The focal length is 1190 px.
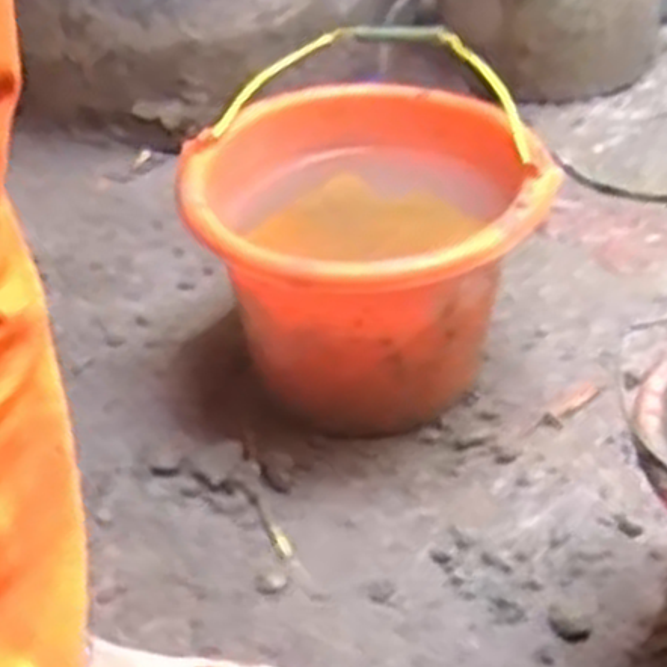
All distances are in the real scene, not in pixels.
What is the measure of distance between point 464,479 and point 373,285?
7.15 inches

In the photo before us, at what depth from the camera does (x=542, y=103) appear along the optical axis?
4.419ft

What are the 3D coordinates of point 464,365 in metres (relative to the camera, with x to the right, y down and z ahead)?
(0.100, 0.024, 0.916)

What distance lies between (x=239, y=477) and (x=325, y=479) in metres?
0.064

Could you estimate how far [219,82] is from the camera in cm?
135.3

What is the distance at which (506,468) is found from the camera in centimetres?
89.6

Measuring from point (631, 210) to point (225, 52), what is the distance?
19.12 inches

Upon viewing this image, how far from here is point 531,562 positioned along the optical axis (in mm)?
829

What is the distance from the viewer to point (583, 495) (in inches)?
34.56

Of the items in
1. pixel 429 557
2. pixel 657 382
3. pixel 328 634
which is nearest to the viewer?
pixel 657 382

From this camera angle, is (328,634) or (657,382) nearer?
(657,382)

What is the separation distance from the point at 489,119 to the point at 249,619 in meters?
0.430

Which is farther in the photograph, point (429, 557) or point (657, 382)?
point (429, 557)

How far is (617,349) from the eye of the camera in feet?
3.383

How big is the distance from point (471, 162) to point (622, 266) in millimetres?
214

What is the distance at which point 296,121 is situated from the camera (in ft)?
3.272

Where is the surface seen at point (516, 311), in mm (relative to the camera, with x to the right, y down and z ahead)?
(162, -20, 1058)

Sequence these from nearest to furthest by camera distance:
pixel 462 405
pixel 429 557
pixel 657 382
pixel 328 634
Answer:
1. pixel 657 382
2. pixel 328 634
3. pixel 429 557
4. pixel 462 405

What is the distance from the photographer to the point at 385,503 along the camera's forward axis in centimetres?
89.0

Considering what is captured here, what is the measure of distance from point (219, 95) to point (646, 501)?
715 mm

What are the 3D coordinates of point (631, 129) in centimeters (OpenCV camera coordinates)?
(33.8, -23.2, 133.4)

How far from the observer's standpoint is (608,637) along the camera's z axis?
0.768 m
